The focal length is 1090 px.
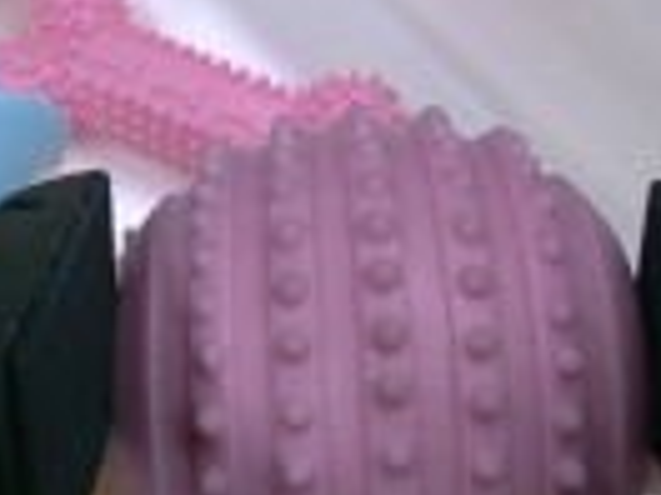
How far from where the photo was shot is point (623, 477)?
9.7 centimetres

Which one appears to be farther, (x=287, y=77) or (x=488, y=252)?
(x=287, y=77)

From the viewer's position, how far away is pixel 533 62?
29.7cm

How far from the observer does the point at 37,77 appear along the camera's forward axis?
288 mm

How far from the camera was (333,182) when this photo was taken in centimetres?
10.1

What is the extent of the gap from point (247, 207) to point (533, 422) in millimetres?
31

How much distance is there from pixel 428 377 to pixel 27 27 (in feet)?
0.836

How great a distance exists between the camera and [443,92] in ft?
1.041

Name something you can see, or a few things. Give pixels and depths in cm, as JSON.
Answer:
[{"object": "pink bone toy", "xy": [167, 87], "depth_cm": 28.8}, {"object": "pink studded ball", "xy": [383, 372], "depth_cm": 9.0}]

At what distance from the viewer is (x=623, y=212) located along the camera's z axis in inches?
11.69

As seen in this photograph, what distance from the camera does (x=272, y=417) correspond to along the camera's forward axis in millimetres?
91

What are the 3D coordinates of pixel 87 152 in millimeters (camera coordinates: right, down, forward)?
(-69, -27, 308)

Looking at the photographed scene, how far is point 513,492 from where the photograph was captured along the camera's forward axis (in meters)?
0.093

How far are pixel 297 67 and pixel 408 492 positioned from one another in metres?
0.245

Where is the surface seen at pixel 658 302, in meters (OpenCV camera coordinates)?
(0.029, 0.005, 0.098)
